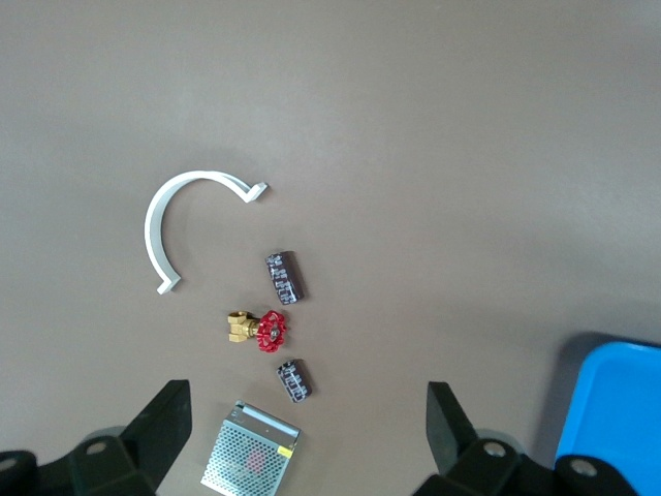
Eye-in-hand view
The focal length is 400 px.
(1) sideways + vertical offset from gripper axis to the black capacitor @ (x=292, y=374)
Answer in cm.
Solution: 4.2 cm to the left, then 12.1 cm down.
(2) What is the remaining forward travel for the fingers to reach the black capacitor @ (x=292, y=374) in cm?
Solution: 33.1 cm.
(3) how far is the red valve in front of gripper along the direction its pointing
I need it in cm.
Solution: 31.8 cm.
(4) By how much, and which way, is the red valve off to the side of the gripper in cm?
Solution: 6.5 cm to the left.
